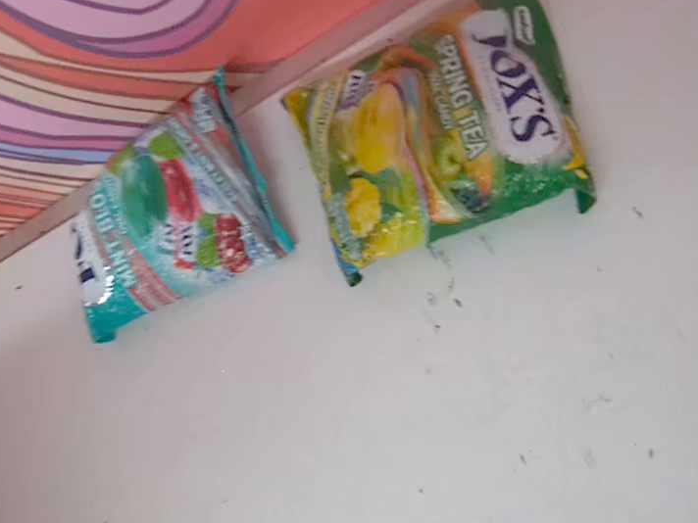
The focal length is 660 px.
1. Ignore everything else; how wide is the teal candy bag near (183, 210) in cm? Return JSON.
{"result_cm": 12.7}
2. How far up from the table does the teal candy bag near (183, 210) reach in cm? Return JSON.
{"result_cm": 4.9}
